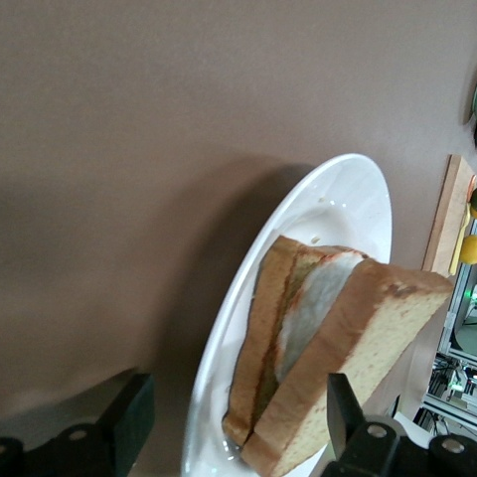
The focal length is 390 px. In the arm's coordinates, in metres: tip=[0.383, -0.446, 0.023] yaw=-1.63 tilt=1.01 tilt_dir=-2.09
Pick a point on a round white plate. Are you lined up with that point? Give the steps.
Round white plate: pixel (341, 199)
Going straight down, the gripper lands at: (195, 363)
Offset right in the image ~ 0.107 m
Offset up in the image ~ 0.050 m
Image right, in the arm's axes = (cos(yaw), sin(yaw)) = (cos(-1.63), sin(-1.63)) = (-0.059, -0.998)
Image up, in the arm's axes = (-sin(yaw), cos(yaw)) = (0.998, -0.059)
Move = offset right * image right + offset up * image up = 0.107 * (-0.059, -0.998) + 0.050 * (0.998, -0.059) = (0.044, -0.110) m
Goal = tip + move = (0.383, -0.446) + (0.044, -0.110) = (0.427, -0.556) m
Distance to move = sqrt(0.044**2 + (-0.110)**2) = 0.118 m
Lined up (within 0.02 m)? 0.118 >= 0.02, so no
